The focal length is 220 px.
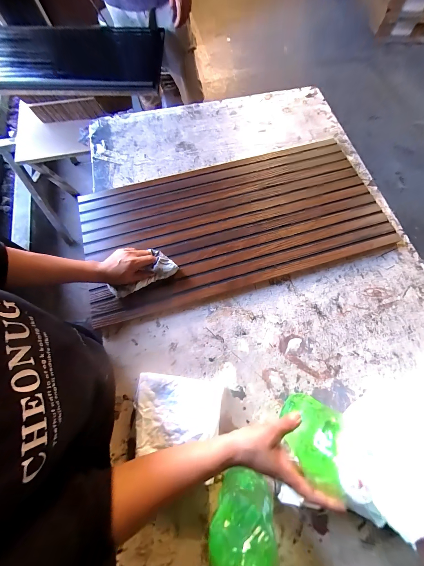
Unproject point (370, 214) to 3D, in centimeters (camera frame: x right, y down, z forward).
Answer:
(42.1, -18.2, 58.4)

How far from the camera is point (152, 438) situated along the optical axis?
40.2cm

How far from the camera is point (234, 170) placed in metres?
0.636

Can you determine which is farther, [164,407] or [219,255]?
[219,255]

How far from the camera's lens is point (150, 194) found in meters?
0.592

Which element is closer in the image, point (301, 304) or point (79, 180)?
point (301, 304)

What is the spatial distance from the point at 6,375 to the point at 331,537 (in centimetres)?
55.2

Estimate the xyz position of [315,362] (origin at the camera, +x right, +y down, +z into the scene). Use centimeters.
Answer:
(22.1, 16.9, 47.1)

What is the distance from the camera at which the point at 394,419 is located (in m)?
0.418

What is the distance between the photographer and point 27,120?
1029 millimetres

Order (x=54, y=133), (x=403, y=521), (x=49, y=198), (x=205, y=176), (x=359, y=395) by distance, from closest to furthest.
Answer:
1. (x=403, y=521)
2. (x=359, y=395)
3. (x=205, y=176)
4. (x=54, y=133)
5. (x=49, y=198)

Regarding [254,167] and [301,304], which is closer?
[301,304]

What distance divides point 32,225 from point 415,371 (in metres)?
1.886

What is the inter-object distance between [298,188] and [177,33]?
101.4 cm

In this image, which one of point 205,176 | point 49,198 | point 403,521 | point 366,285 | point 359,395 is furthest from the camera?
point 49,198

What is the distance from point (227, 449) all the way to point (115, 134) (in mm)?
851

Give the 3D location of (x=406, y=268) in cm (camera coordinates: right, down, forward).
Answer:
(48.7, -3.5, 55.1)

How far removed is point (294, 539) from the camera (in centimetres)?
37.8

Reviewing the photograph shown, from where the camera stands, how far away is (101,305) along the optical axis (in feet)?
1.625

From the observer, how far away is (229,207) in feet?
1.939

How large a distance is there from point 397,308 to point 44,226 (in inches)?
70.45

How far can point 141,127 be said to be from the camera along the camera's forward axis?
2.295 ft

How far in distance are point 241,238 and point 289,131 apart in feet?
1.426
